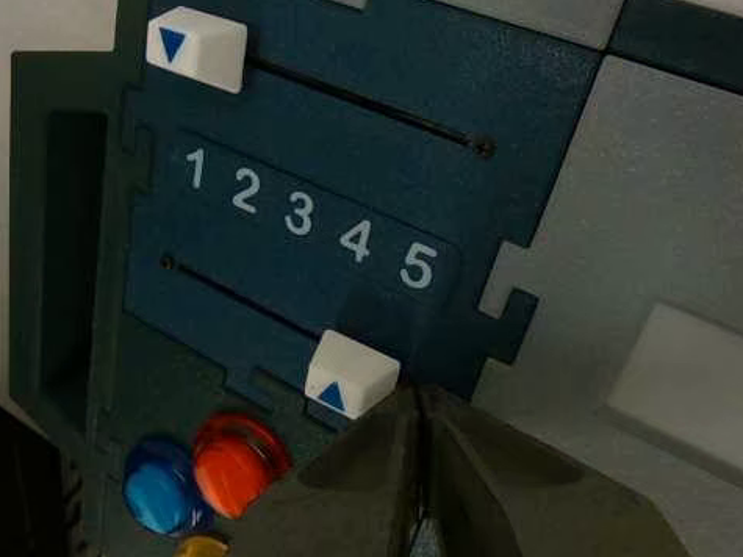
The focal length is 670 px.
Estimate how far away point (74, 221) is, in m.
0.195
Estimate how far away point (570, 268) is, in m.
0.124
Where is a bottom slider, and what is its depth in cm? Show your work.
Pixel: (354, 374)
Edges: (333, 412), (365, 344)
Size in the image = sqrt((365 - 333)^2 + (412 - 344)^2) = 75 px
Physical size ≈ 1.6 cm
Distance from the camera = focal length * physical size / size in the image = 670 * 1.6 / 75 = 14.3 cm
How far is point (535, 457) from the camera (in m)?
0.091
